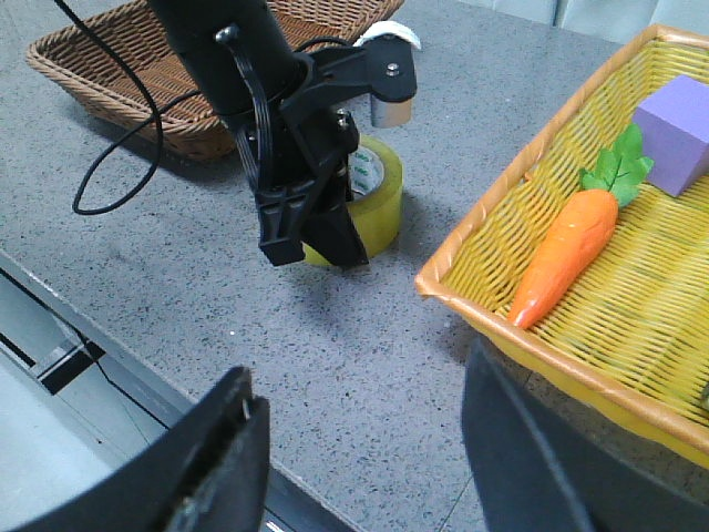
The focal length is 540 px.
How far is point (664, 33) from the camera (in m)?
0.490
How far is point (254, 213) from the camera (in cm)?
45.6
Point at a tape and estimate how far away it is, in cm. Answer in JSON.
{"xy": [382, 204], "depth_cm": 38.6}
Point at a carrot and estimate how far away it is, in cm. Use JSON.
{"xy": [565, 249], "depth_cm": 36.9}
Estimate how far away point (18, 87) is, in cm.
60.3
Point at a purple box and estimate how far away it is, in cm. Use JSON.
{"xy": [676, 116], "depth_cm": 41.3}
